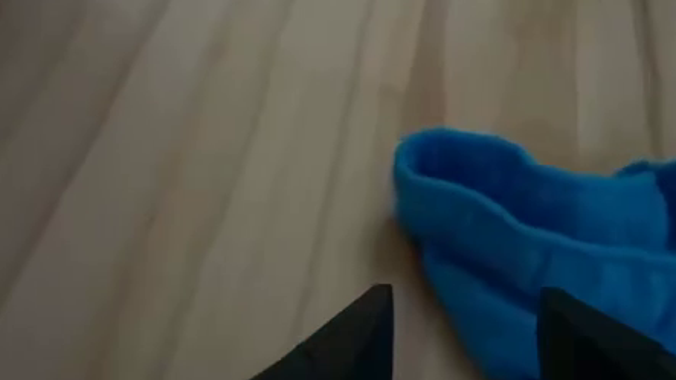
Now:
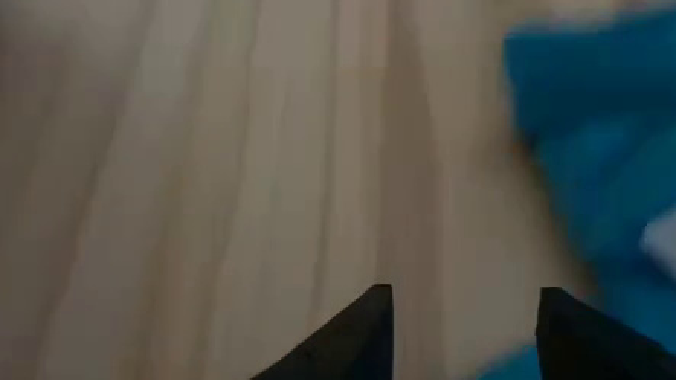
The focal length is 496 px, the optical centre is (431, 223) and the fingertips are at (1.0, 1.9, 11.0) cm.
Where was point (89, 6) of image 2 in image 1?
out of view
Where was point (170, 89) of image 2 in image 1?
[185, 62]
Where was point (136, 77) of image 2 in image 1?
[151, 42]
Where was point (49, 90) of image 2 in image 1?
[59, 39]
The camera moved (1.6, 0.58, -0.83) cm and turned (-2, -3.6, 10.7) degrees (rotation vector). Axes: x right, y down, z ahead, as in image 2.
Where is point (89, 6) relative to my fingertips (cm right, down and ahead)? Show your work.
In image 1: out of view, so can't triangulate
Depth ≈ 24.1 cm
Right of the camera ≈ -16.9 cm
Down from the camera ≈ -10.7 cm
Offset = (right, down, depth) - fingertips = (-16.9, -10.7, 24.1) - (1.0, 1.9, 11.0) = (-17.9, -12.6, 13.1) cm
Would the fingertips close on that exact spot? no
